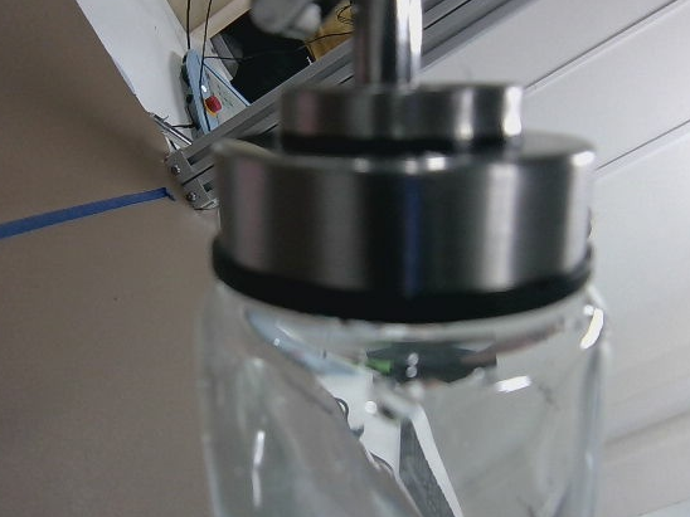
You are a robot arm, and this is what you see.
Q1. Is pixel column 98, row 48 set back farther from the camera than pixel column 24, row 395? Return a boolean.
A1. True

Q2. Which of pixel column 67, row 30 and pixel column 113, row 345 is at the front, depth-wise?
A2. Pixel column 113, row 345

Q3. is pixel column 69, row 408 nearer to camera compared to pixel column 169, row 159
Return a boolean.
A3. True

